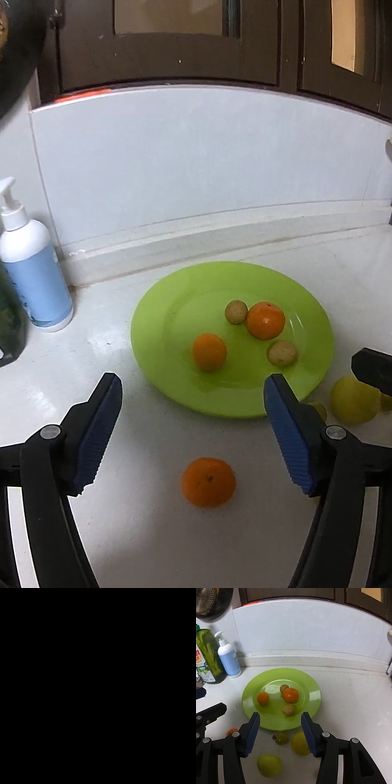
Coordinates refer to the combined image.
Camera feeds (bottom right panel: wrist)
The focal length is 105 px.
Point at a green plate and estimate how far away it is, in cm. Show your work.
Position in the image: (313, 698)
Edge pixels: (243, 707), (320, 690)
Size in the image = sqrt((320 - 243)**2 + (707 - 690)**2) = 79 px
Real size ~ 21.4 cm
Depth = focal length * real size / size in the image = 105 * 21.4 / 79 = 28.4 cm
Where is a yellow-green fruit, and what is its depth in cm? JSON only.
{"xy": [270, 765], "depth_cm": 13.9}
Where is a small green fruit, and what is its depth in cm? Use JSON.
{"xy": [282, 738], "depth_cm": 19.5}
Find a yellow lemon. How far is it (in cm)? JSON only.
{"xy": [299, 744], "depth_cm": 16.6}
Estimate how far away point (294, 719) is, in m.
0.234
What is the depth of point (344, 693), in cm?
28.6
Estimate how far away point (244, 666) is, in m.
0.433
